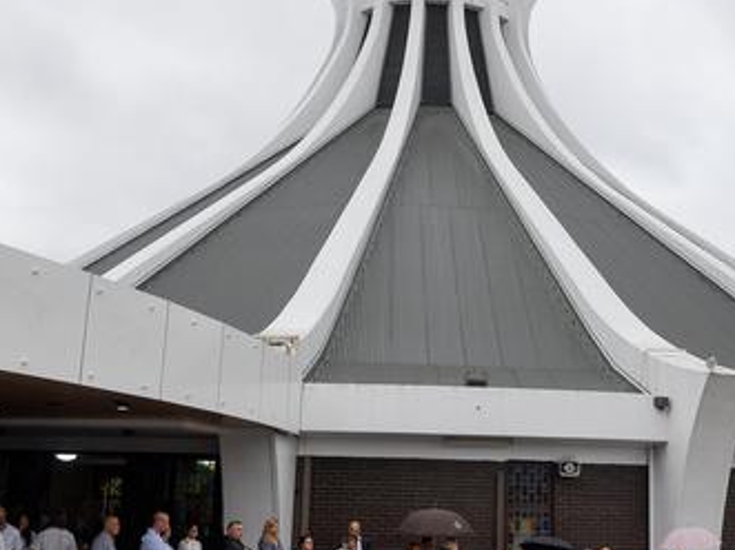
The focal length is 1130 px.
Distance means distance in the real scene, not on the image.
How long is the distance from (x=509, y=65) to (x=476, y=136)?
10.1 ft

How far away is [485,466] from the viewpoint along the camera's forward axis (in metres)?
15.4

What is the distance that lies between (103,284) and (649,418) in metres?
7.80

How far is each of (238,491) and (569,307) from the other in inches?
250

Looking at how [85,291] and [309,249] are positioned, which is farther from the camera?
[309,249]

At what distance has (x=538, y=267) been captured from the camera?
1939 cm

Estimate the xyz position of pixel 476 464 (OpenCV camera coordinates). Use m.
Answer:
(1.49, 2.60, 15.41)

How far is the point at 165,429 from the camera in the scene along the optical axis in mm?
15213

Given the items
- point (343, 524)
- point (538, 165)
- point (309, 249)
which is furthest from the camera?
point (538, 165)

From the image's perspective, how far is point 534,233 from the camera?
20.1 metres

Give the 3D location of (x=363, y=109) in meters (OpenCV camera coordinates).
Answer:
(-0.09, -3.84, 26.28)

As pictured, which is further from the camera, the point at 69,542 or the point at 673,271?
the point at 673,271

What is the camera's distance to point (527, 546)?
1325 cm

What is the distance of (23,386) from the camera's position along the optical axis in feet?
36.7

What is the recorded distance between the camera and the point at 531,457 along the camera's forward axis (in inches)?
608

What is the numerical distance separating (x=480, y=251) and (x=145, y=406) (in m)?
8.53

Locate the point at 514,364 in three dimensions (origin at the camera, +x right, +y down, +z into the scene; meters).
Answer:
(2.18, 1.34, 16.67)

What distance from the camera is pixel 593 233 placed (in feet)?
70.2

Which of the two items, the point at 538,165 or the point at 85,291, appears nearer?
the point at 85,291

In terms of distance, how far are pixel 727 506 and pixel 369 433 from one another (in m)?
5.30

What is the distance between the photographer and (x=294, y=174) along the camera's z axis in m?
23.5

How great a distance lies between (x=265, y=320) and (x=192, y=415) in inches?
161

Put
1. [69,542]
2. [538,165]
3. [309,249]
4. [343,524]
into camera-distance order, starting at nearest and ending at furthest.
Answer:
[69,542], [343,524], [309,249], [538,165]
